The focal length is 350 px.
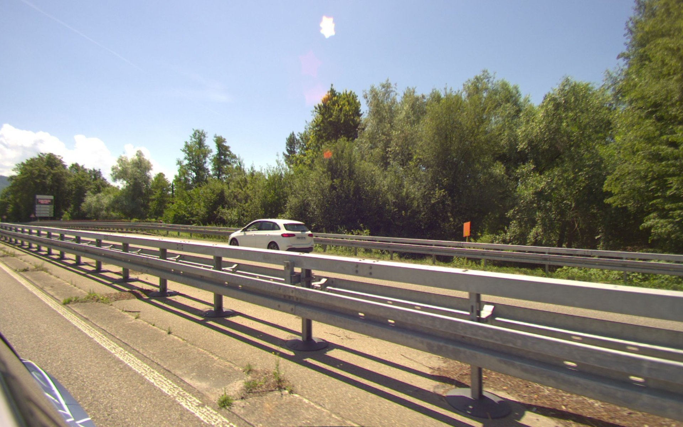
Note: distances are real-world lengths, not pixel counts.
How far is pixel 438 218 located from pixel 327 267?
13907 millimetres

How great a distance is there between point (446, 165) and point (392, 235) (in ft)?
18.1

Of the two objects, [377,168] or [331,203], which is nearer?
[331,203]

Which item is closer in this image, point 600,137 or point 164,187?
point 600,137

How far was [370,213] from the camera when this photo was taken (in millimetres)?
22919

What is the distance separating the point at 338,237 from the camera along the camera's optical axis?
12.3m

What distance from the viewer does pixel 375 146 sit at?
101 feet

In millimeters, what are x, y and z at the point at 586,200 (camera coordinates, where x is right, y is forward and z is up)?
(14397, 20441, 685)

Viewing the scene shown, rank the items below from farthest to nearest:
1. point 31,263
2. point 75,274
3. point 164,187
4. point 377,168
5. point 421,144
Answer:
point 164,187 → point 377,168 → point 421,144 → point 31,263 → point 75,274

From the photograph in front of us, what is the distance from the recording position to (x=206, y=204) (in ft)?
103

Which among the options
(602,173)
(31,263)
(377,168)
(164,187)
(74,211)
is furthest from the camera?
(74,211)

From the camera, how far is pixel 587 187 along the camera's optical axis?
68.8 ft

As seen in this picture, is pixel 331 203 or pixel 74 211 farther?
pixel 74 211

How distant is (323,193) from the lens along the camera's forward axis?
2462 cm

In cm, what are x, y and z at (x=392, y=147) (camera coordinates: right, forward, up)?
(434, 2732, 483)

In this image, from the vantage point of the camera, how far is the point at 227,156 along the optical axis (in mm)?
66877

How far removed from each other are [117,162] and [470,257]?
82.8m

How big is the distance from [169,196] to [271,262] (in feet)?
187

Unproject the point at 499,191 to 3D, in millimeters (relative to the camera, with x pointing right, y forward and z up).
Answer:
(9859, 21410, 1217)

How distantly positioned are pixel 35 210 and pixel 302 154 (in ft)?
210

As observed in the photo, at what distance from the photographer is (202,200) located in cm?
3257

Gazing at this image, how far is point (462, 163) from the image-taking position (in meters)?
21.9

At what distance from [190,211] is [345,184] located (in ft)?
67.3
